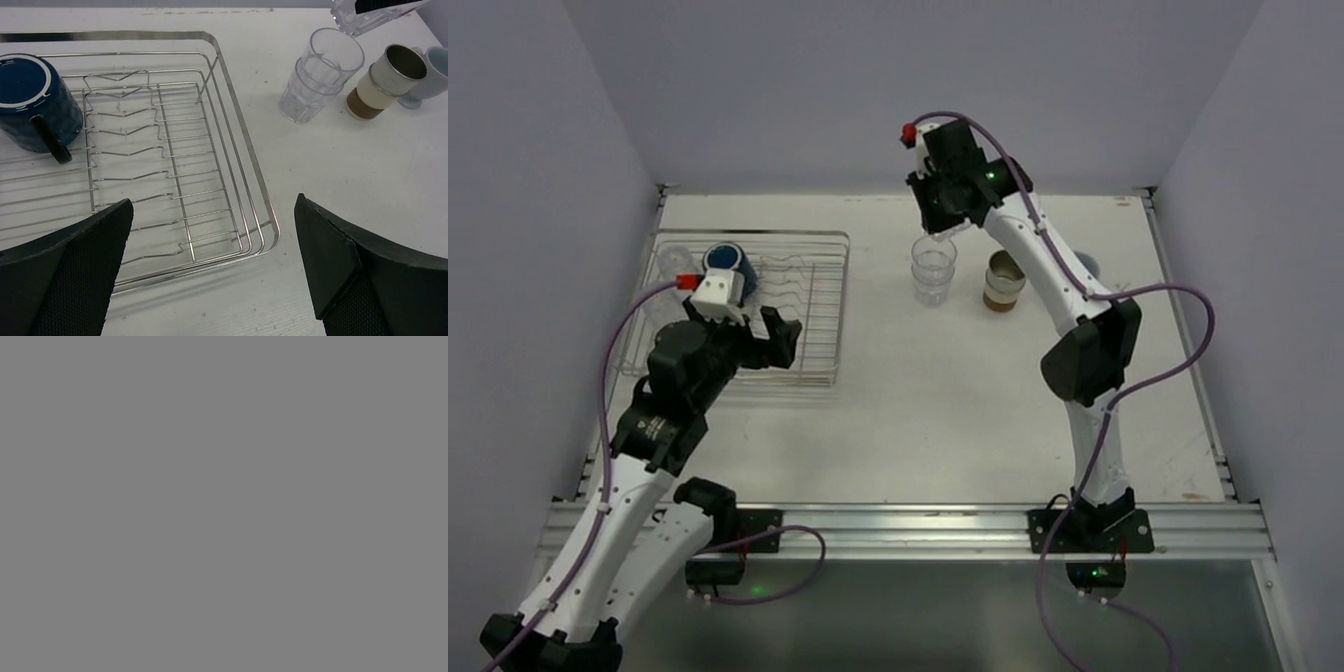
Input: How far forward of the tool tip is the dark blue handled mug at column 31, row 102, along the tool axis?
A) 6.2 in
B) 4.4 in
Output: A
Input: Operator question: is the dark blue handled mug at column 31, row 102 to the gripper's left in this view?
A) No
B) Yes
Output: B
